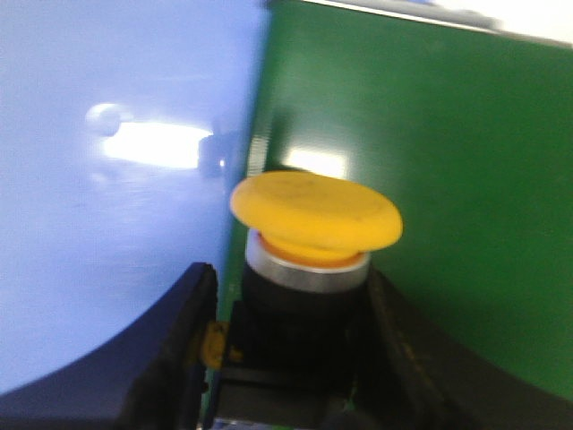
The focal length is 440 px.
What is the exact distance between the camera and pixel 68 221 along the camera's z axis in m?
0.197

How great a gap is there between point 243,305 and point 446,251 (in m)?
0.081

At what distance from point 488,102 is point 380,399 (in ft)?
0.356

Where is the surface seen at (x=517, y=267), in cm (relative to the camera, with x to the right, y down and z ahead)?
(8.3, 2.6, 15.9)

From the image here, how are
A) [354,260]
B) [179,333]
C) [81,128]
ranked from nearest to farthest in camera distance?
[179,333], [354,260], [81,128]

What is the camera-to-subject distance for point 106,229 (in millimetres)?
198

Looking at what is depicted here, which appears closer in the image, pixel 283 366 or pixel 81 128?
pixel 283 366

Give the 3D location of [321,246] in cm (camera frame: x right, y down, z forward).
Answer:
(0.8, 1.2, 9.8)

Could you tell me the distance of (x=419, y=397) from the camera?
0.230ft

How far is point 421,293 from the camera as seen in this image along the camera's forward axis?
15.7cm

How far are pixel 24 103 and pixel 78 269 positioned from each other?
0.076 metres

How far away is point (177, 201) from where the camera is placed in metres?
0.197

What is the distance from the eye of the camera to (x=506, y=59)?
150 millimetres

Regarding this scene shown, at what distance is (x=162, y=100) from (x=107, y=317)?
0.331ft

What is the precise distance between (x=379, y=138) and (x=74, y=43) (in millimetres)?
136

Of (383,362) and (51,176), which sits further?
(51,176)

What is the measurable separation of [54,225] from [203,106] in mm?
86

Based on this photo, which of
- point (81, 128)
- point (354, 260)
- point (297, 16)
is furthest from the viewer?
point (81, 128)

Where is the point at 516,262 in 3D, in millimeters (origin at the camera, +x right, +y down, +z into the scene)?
(82, 24, 159)

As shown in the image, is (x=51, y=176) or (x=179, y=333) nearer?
(x=179, y=333)

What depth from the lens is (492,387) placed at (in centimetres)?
6.9

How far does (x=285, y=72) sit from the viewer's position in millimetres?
145

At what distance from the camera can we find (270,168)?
0.487 ft
